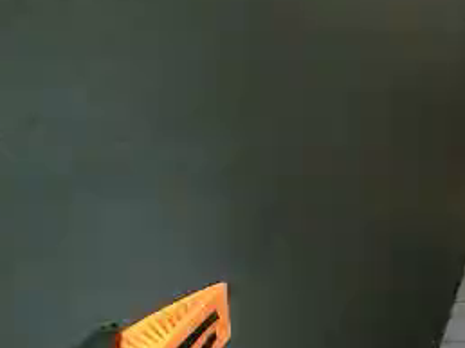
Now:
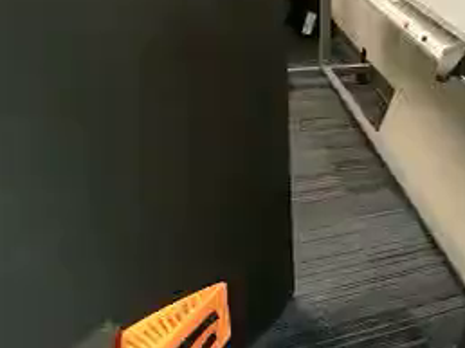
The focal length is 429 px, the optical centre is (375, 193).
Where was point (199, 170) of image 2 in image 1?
[380, 268]
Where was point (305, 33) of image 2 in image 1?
out of view
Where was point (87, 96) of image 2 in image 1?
[294, 200]
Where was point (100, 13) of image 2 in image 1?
[334, 106]
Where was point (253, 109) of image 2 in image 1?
[453, 200]
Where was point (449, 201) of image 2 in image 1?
out of view
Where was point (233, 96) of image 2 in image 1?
[438, 189]
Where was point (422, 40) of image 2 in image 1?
out of view
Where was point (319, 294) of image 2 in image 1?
out of view
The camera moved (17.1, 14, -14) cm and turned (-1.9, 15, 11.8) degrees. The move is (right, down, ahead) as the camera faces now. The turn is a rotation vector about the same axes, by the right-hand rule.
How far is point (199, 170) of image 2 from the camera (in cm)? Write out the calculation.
Match in image 1: (380, 268)
Lens distortion: small
Corrected for the turn = (380, 268) rotated by (1.9, -15, -11.8) degrees = (281, 264)
Parallax in y = 264 - 170 = 94 px
Pixels from centre = 264 - 193 = 71 px
Depth = (focal length * move down - pixels from centre * move ahead) / parallax = (429 * 14 - 71 * (-14)) / 94 = (6006 - (-994)) / 94 = 7000 / 94 = 74.5 cm
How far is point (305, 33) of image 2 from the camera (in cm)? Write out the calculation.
Match in image 1: out of view, so can't triangulate
Depth ≈ 241.1 cm
